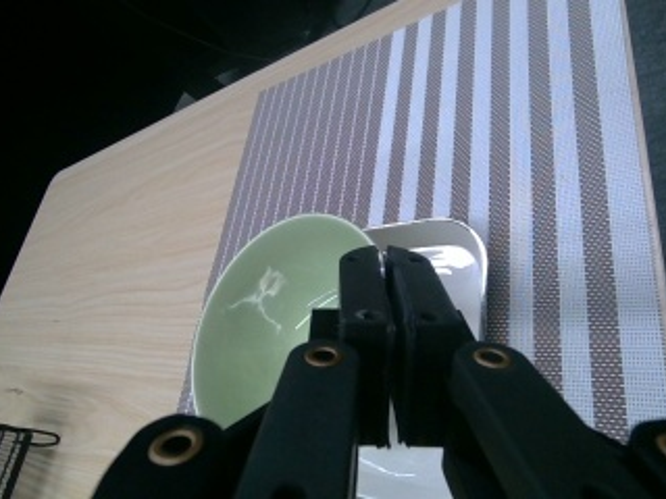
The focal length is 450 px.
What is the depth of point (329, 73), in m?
0.39
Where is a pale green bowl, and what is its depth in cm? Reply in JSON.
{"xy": [277, 283], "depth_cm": 25.9}
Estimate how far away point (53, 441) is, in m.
0.43
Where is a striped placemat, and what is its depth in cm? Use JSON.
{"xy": [469, 121], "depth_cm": 28.2}
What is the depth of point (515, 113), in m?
0.26
